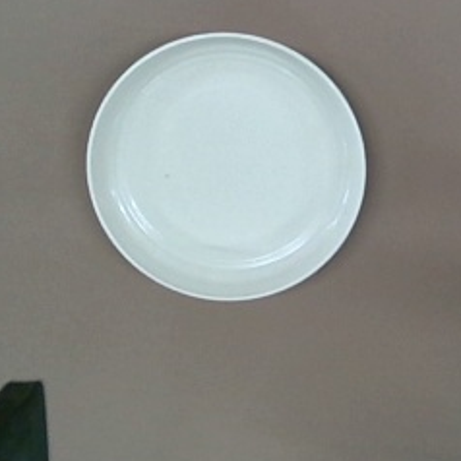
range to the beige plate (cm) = 55.5
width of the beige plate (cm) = 20.1
